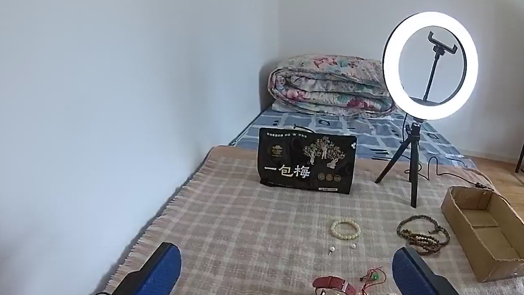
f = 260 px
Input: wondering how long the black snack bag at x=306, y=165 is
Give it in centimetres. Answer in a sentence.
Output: The longest measurement of the black snack bag at x=306, y=165 is around 23.8 centimetres.
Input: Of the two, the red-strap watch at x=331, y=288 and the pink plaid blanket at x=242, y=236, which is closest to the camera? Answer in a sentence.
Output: Looking at the red-strap watch at x=331, y=288 and the pink plaid blanket at x=242, y=236, the camera sits closer to the red-strap watch.
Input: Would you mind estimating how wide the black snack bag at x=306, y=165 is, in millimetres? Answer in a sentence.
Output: The black snack bag at x=306, y=165 is approximately 147 millimetres in width.
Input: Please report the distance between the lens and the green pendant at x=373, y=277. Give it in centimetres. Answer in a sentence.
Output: The distance between the lens and the green pendant at x=373, y=277 is 38.3 centimetres.
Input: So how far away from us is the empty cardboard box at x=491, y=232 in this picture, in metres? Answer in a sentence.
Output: The empty cardboard box at x=491, y=232 lies at roughly 0.451 metres from the camera.
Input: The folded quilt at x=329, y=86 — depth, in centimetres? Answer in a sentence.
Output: The distance between the lens and the folded quilt at x=329, y=86 is 130.4 centimetres.
